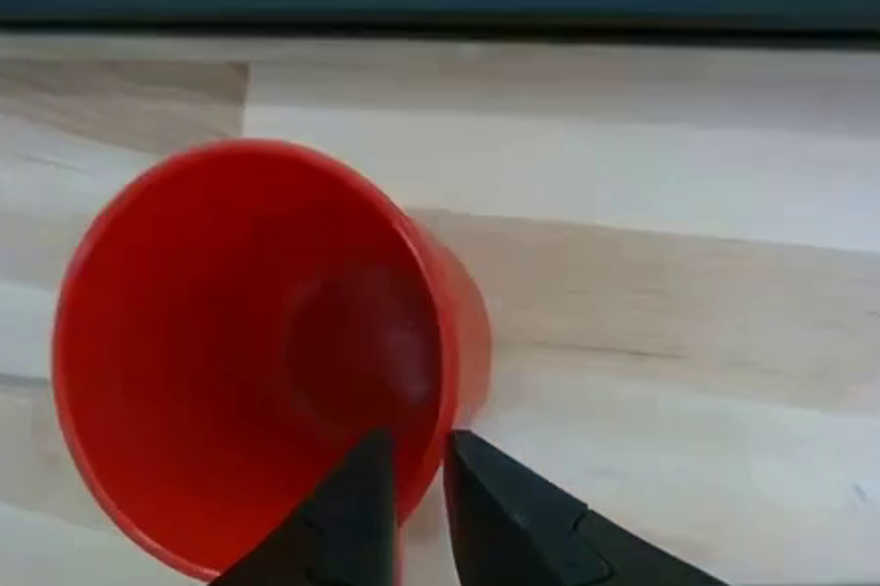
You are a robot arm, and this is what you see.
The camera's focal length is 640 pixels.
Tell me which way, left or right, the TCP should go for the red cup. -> left
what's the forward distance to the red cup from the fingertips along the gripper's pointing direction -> around 87 mm
